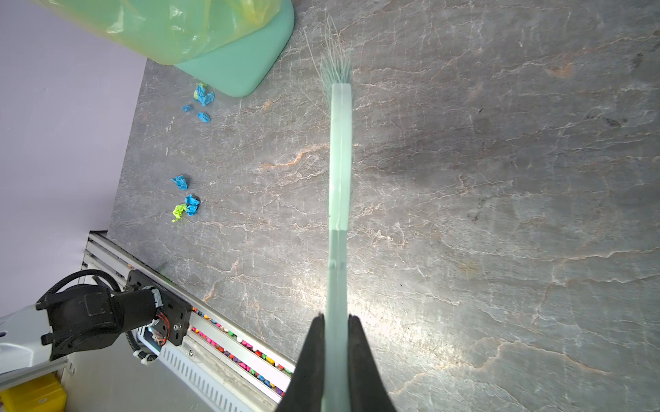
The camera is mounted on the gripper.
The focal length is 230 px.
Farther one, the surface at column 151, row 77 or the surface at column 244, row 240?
The surface at column 151, row 77
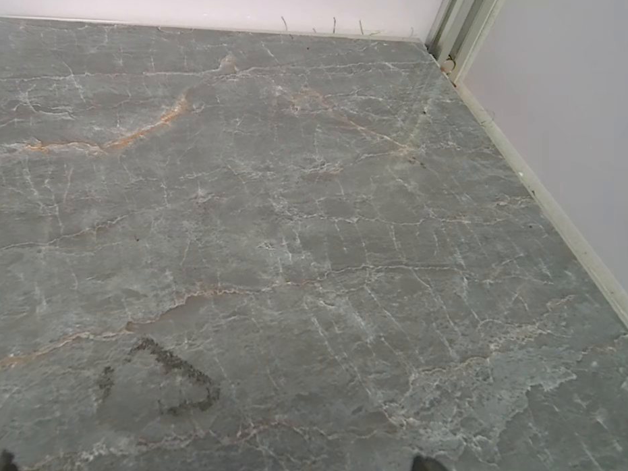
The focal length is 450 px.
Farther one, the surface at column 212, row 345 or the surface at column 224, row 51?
The surface at column 224, row 51
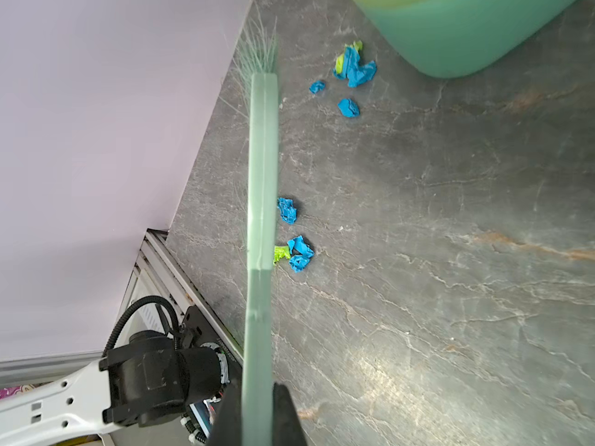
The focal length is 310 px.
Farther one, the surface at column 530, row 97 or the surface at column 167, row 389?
The surface at column 167, row 389
